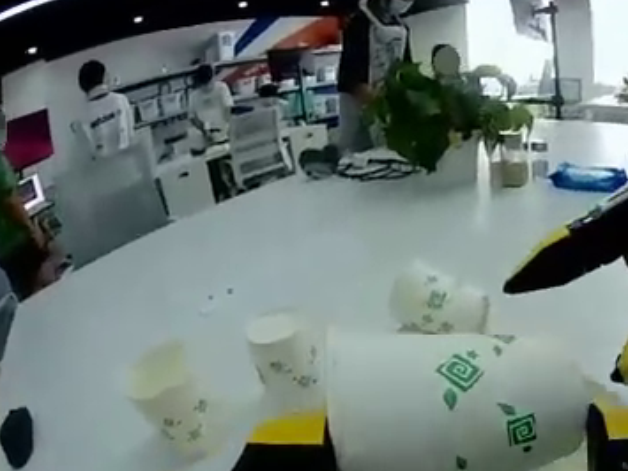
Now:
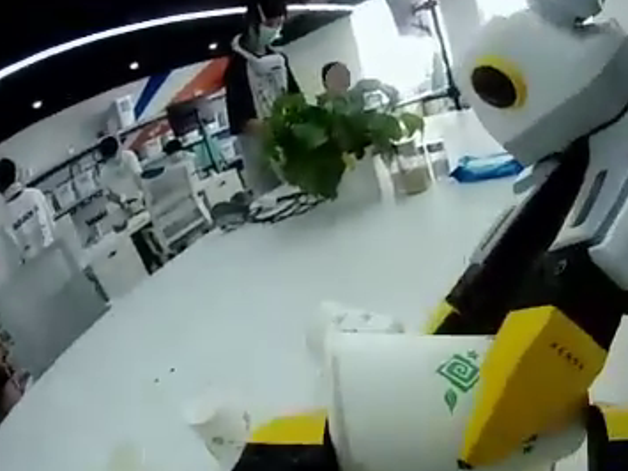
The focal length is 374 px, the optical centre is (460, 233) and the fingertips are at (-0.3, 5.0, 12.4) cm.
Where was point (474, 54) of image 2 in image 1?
out of view
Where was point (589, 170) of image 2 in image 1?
out of view
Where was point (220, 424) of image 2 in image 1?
[285, 348]
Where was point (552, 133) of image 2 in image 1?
out of view
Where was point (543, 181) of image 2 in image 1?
out of view
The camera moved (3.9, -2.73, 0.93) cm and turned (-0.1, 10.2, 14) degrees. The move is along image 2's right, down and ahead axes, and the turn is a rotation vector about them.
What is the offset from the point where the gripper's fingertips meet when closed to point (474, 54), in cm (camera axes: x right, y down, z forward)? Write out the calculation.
Match in image 1: out of view, so can't triangulate
Depth ≈ 14.9 cm
Right of the camera ≈ 0.6 cm
Down from the camera ≈ -7.8 cm
From the fingertips = (right, down, depth) - fingertips = (0.6, -7.8, 14.9) - (-0.3, 5.0, 12.4) = (0.9, -12.8, 2.5) cm
Between the fingers? no
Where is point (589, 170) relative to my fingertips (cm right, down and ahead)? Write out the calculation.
Match in image 1: out of view, so can't triangulate
Depth ≈ 13.1 cm
Right of the camera ≈ 4.8 cm
Down from the camera ≈ -2.3 cm
From the fingertips = (right, down, depth) - fingertips = (4.8, -2.3, 13.1) - (-0.3, 5.0, 12.4) = (5.1, -7.3, 0.7) cm
Between the fingers? no
